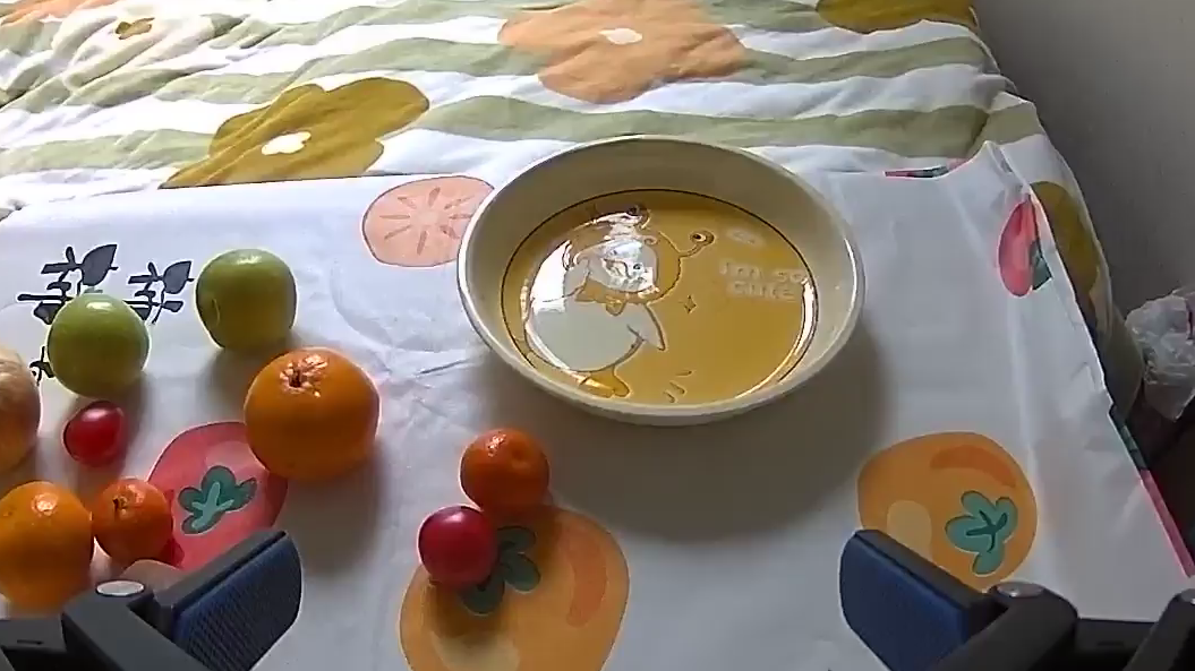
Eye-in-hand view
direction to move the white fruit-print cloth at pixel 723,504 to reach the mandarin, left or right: left
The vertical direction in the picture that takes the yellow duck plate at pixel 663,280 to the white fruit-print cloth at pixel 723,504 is down.
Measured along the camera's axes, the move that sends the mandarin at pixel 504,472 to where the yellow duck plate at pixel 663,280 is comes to 8 cm to the right, 8 cm up and 10 cm forward.
